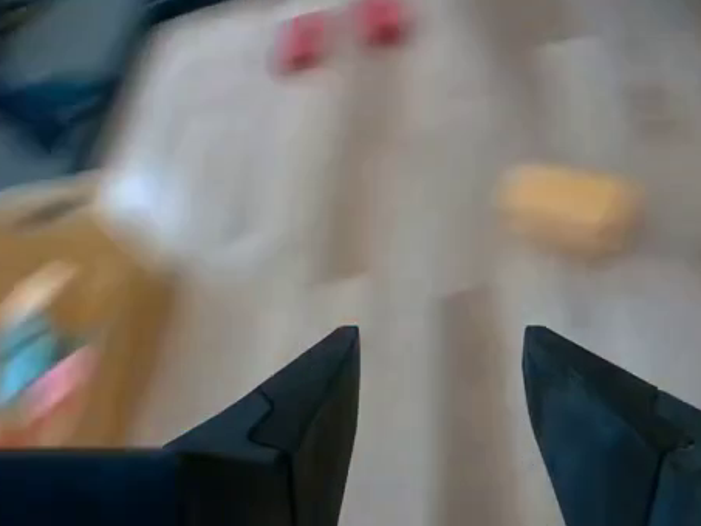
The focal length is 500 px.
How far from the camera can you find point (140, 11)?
58.2 centimetres

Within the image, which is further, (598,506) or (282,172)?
(282,172)

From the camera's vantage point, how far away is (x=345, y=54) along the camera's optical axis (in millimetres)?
427

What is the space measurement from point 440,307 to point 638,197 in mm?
125

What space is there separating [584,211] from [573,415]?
0.186 meters

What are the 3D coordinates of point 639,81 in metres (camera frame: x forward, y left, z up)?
(0.299, -0.183, 0.115)

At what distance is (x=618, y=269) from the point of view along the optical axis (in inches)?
9.71

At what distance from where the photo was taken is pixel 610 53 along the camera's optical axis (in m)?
0.319

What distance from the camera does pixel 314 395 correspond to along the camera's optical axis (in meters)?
0.074

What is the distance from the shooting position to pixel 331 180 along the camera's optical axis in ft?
1.178

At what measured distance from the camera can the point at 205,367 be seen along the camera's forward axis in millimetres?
320

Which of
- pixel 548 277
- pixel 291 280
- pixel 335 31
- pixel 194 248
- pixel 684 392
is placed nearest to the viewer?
pixel 684 392

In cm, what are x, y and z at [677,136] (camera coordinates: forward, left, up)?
(27.0, -18.8, 7.3)

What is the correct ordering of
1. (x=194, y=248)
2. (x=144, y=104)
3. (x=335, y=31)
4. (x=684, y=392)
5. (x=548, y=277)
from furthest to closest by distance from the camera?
(x=144, y=104) → (x=335, y=31) → (x=194, y=248) → (x=548, y=277) → (x=684, y=392)

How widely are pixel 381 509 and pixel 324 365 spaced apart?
0.184 metres

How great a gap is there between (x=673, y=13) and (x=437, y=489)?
0.337 metres

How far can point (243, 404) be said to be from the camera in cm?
7.2

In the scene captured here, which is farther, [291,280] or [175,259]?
[175,259]

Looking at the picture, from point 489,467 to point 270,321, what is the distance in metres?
0.158

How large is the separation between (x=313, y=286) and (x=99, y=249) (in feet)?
0.535

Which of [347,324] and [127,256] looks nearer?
[347,324]

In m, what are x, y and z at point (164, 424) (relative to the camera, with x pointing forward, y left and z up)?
(0.311, 0.110, -0.097)

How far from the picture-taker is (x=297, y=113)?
0.411 metres
